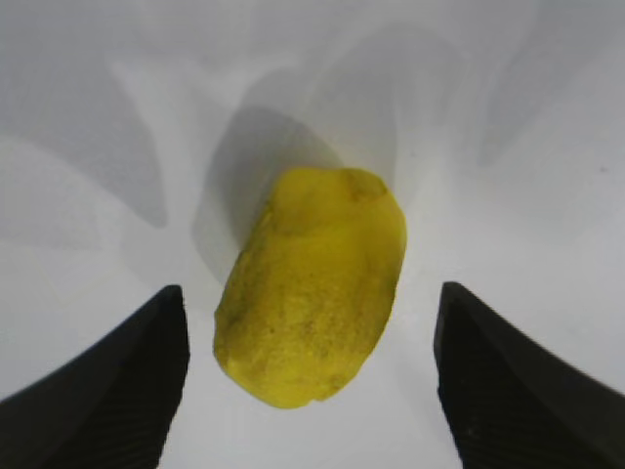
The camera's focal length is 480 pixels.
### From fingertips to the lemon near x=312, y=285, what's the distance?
1.0 cm

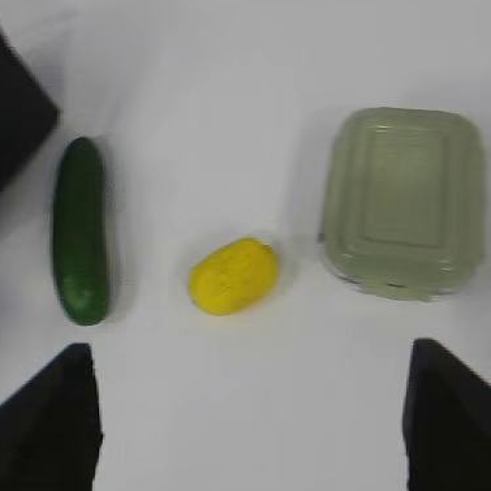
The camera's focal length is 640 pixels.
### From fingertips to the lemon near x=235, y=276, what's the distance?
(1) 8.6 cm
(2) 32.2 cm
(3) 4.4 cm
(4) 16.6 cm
2

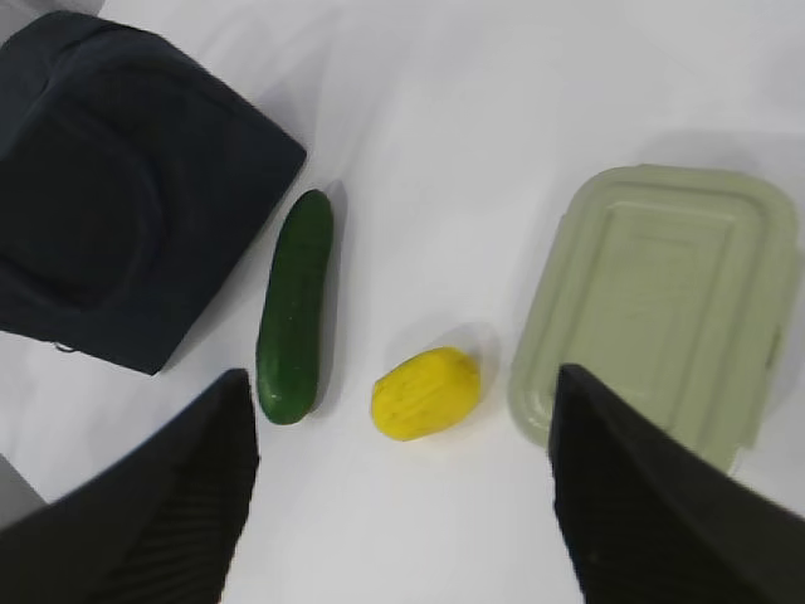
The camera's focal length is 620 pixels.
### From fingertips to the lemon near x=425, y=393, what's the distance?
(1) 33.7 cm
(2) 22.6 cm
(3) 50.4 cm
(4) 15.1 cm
2

